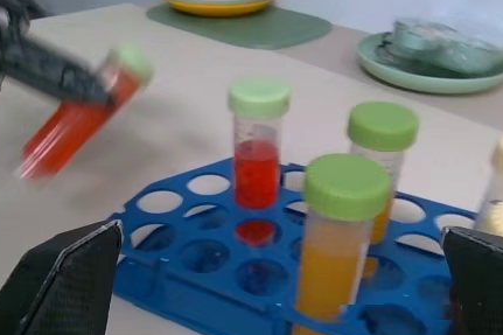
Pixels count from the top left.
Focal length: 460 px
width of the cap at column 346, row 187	0.03 m
